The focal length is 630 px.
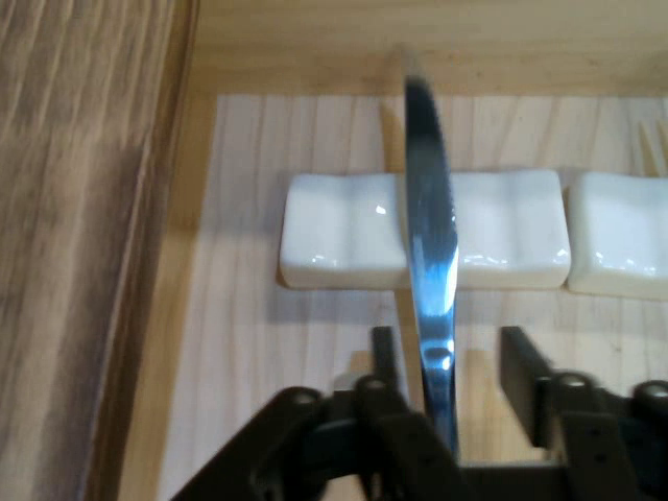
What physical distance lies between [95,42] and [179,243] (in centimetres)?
10.9

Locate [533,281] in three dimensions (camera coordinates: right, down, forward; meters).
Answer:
(0.073, 0.012, 0.234)

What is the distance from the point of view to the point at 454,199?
0.238 m

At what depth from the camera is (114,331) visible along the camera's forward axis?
0.138 metres

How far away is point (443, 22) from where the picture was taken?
229 millimetres

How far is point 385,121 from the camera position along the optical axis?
272 mm

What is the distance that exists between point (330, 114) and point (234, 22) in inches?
2.34

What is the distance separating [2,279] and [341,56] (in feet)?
0.512

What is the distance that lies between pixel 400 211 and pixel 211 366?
93 millimetres

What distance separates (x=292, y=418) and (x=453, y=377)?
110 mm

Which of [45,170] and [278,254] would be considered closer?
[45,170]

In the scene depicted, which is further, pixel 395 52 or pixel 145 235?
pixel 395 52

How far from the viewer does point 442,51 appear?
0.245 metres

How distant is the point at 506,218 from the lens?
23.4 cm

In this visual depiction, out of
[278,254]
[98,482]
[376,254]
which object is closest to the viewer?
[98,482]

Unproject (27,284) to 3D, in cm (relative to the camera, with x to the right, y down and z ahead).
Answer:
(-6.9, 0.8, 14.3)

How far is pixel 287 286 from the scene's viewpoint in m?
0.250

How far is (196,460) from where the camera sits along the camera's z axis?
0.233 m

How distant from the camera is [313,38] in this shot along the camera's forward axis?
0.790 ft

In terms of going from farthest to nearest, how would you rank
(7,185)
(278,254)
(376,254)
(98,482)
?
(278,254)
(376,254)
(7,185)
(98,482)

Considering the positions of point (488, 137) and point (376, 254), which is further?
point (488, 137)

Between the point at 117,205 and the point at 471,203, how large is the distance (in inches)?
5.37

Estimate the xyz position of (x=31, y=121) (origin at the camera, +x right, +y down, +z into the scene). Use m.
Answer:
(-0.075, -0.032, 0.158)
